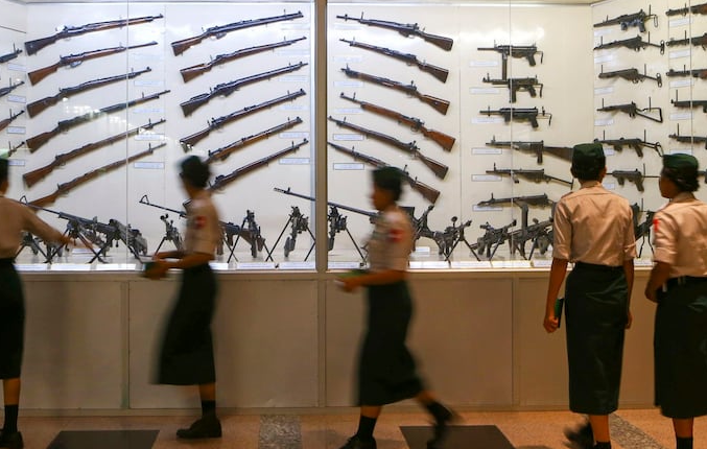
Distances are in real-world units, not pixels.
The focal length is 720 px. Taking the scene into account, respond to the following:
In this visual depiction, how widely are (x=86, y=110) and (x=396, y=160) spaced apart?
237 centimetres

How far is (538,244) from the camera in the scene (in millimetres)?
5492

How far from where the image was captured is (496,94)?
5.55 m

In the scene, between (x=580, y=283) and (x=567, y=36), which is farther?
(x=567, y=36)

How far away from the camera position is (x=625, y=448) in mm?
4228

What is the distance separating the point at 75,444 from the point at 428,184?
121 inches

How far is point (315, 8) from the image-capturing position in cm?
501

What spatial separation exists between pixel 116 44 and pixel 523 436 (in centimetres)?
396

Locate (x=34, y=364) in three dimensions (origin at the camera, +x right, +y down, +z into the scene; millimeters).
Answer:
(-2179, 961, 4885)

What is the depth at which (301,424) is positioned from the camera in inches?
185

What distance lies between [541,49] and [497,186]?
111 centimetres

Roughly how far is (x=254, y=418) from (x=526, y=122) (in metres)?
2.99

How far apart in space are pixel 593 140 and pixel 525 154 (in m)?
0.53

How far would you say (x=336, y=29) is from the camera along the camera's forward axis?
523 centimetres

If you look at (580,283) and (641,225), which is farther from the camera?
(641,225)

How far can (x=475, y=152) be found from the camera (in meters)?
5.59

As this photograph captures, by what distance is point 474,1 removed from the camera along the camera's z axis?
5350 mm

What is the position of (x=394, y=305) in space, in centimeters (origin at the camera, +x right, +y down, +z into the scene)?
(21, 41, 368)

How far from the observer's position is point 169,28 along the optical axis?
210 inches

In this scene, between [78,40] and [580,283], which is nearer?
[580,283]

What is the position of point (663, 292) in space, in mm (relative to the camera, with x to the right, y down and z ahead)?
(1609, 354, 3744)
